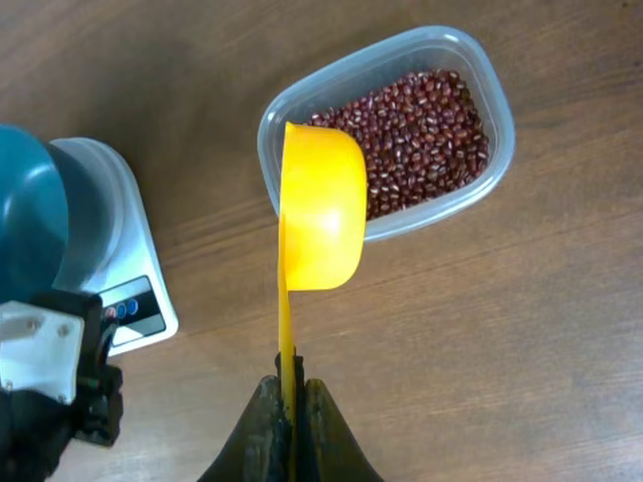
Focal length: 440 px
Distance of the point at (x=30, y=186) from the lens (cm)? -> 41.7 centimetres.
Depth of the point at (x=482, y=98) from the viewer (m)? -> 0.280 metres.
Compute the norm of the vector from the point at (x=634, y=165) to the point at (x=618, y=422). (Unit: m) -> 0.178 metres.
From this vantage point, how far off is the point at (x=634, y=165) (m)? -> 0.309 metres.
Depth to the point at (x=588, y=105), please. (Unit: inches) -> 12.5 inches.
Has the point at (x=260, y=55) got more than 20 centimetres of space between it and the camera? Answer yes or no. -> Yes.
